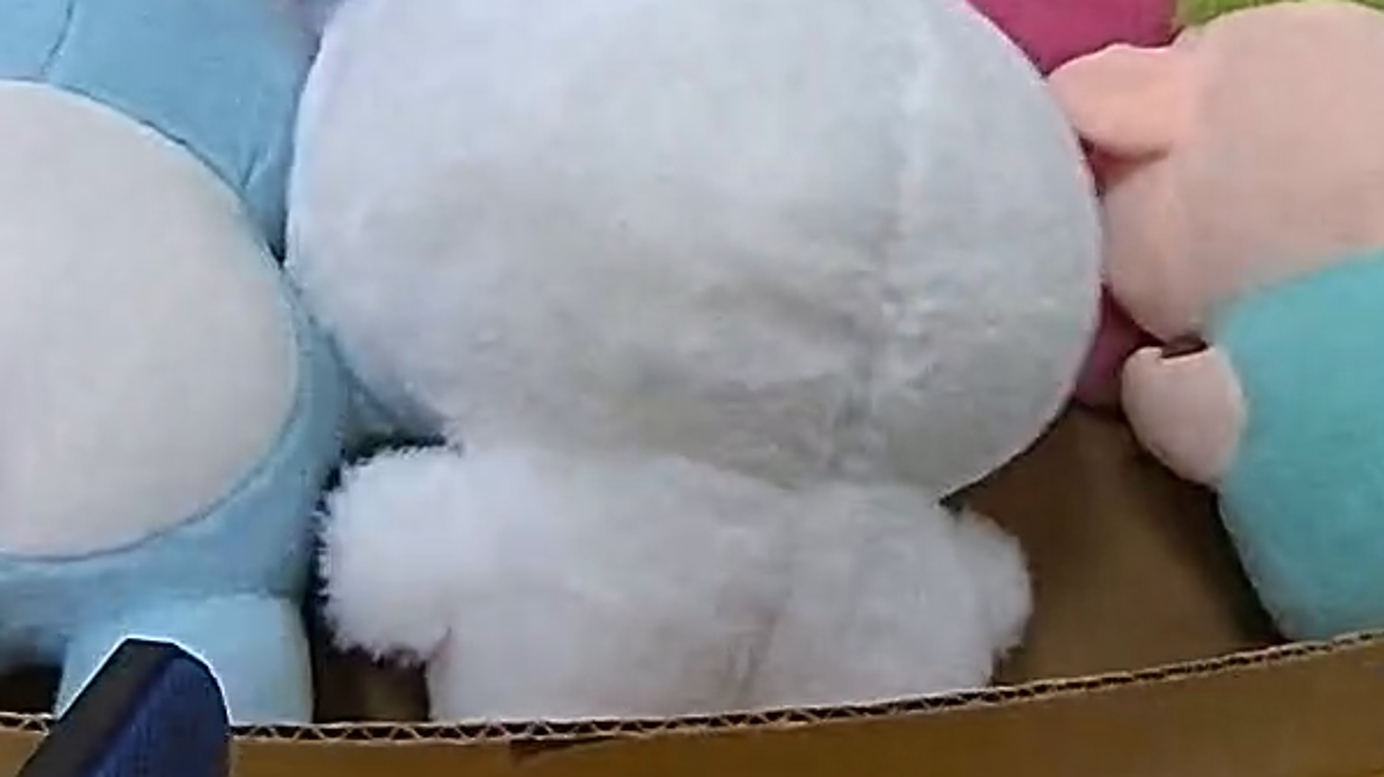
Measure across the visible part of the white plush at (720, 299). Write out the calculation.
Real span ≈ 14.5 cm
Edge pixels: (311, 306), (1098, 294)
Span in the image = sqrt((1098 - 311)^2 + (306 - 294)^2) = 787 px
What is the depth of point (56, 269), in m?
0.209
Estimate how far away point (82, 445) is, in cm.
20.4
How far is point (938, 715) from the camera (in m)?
0.209
